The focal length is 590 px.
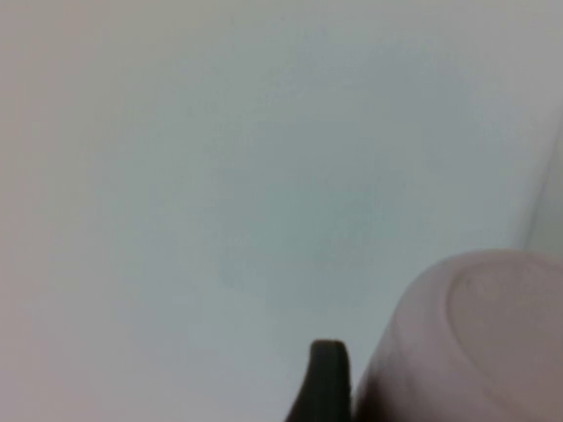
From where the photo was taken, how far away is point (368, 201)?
1.458 feet

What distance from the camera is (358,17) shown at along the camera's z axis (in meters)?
0.402

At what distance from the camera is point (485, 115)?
0.452m

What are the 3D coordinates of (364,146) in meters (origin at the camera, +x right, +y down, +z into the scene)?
(0.060, -0.047, 0.430)

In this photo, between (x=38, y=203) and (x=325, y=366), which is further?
(x=38, y=203)

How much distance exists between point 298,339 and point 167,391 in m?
0.109

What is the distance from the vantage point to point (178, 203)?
406 mm

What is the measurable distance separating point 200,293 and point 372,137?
0.557ft

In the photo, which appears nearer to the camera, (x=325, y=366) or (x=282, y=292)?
(x=325, y=366)

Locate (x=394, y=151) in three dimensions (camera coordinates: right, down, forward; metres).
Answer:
(0.084, -0.044, 0.438)

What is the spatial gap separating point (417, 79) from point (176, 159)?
18.2 cm

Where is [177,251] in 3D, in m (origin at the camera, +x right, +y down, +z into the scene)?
(-0.074, 0.029, 0.416)

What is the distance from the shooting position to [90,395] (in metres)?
0.437

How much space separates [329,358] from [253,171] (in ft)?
1.022

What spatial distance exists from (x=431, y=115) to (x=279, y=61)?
0.124 metres

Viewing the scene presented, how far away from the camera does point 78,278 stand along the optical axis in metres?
0.411

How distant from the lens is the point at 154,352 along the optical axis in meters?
0.441

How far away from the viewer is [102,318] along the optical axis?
1.377 ft

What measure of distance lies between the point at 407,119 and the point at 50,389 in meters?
0.328

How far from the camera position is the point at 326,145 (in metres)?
0.421
